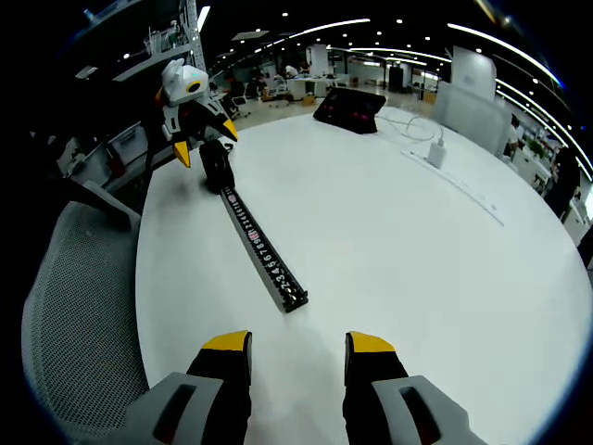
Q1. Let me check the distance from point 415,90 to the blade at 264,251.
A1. 599.6 cm.

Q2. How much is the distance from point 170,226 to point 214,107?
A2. 23.6 cm.

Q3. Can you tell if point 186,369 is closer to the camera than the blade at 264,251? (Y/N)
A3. Y.

